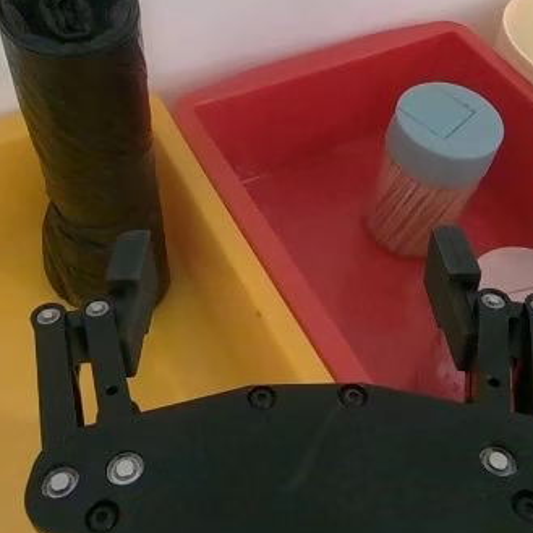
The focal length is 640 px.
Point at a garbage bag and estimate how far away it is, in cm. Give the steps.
Location: (80, 117)
Opposite edges: (31, 138), (150, 125)
Apparent size = √((150 − 31)² + (138 − 125)²) = 120 px
True size ≈ 3.9 cm
Depth = focal length × true size ÷ apparent size = 640 × 3.9 ÷ 120 = 20.8 cm
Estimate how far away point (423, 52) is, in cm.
36.3
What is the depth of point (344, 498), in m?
0.099
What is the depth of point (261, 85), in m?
0.321
